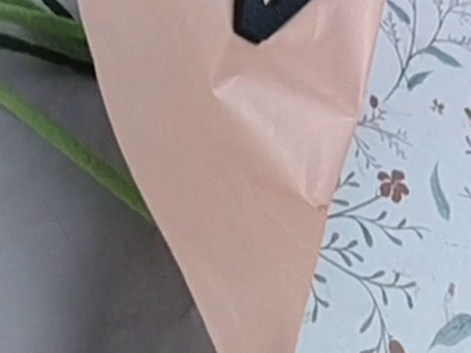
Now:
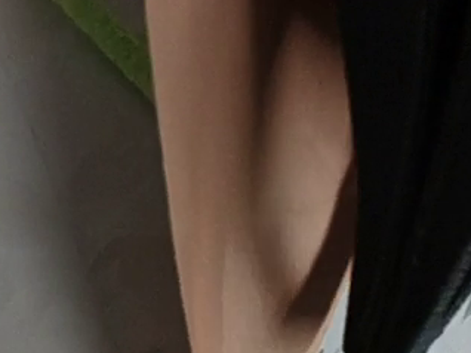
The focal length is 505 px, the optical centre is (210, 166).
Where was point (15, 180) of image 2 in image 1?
[72, 274]
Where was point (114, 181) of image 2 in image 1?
[129, 270]
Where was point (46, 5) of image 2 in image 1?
[83, 173]
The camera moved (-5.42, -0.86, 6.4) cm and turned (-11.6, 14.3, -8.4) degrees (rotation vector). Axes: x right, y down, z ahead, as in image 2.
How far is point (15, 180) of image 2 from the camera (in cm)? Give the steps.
Same point in image 1: (72, 274)
Lens distortion: too large to triangulate
Estimated depth ≈ 9.1 cm
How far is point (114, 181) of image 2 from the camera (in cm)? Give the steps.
Same point in image 1: (129, 270)
Lens distortion: small
Corrected for the turn = (129, 270) rotated by (11.6, -14.3, 8.4) degrees = (-14, 147)
Parallax in x = -14 − 114 = -128 px
Pixels from centre = -14 − 210 = -224 px
Depth = (focal length × move right − pixels from centre × move ahead) ÷ parallax = (505 × (-5.42) − (-224) × 6.4) ÷ (-128) = (-2737.1 − (-1433.6)) ÷ (-128) = -1303.5 ÷ (-128) = 10.2 cm
